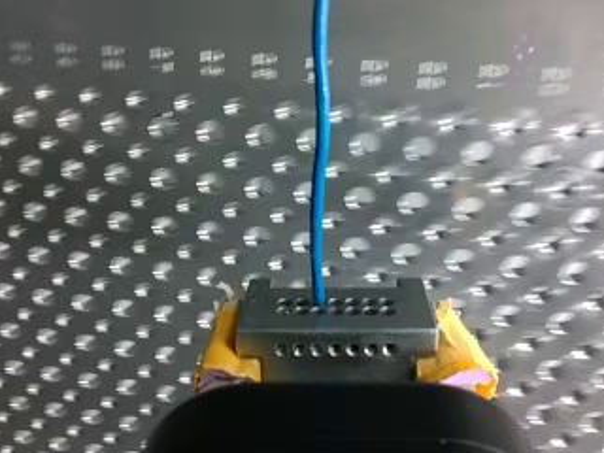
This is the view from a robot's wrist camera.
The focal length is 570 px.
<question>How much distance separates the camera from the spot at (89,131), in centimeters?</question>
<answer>about 23 centimeters</answer>
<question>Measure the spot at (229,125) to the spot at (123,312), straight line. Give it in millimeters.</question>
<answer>about 99 millimeters</answer>
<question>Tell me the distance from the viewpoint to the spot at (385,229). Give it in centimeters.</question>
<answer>about 21 centimeters</answer>
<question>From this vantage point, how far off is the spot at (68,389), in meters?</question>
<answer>about 0.27 meters</answer>
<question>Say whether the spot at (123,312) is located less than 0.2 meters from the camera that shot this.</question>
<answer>no</answer>
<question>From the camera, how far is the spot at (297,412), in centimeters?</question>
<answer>about 8 centimeters</answer>
